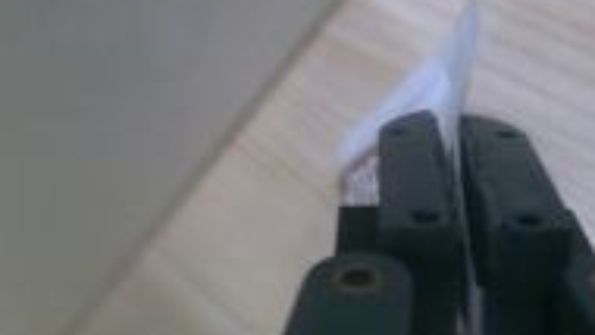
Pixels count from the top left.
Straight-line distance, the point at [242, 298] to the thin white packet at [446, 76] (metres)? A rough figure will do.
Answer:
About 0.06 m, straight-line.
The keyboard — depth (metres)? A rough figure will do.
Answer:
I can't spot any keyboard.
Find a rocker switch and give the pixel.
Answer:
No rocker switch in view, so I can't say.
